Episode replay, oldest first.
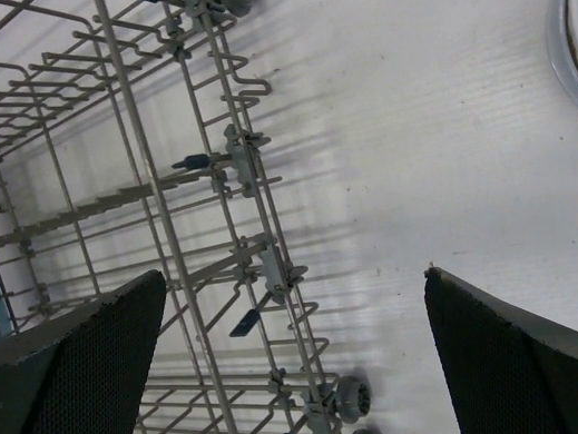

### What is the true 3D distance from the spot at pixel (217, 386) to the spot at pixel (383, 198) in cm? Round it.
18cm.

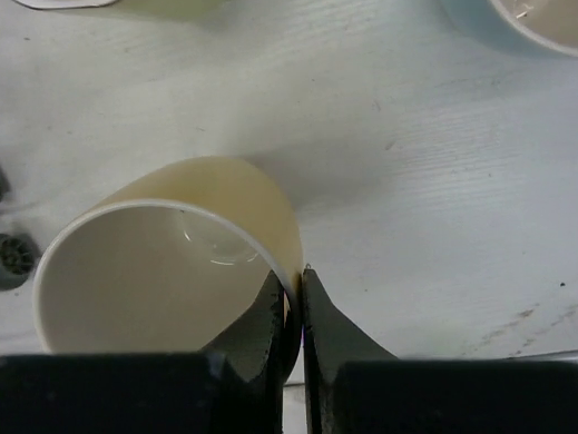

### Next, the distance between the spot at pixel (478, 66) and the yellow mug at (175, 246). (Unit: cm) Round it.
17cm.

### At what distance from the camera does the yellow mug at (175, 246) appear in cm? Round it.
19cm.

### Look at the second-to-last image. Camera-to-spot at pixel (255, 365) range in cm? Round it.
40cm.

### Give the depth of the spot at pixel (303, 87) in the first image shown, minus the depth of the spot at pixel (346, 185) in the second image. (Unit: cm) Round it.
9cm.

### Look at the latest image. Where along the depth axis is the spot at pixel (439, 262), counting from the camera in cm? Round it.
25cm.

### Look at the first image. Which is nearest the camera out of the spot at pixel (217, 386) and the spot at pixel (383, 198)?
The spot at pixel (217, 386).

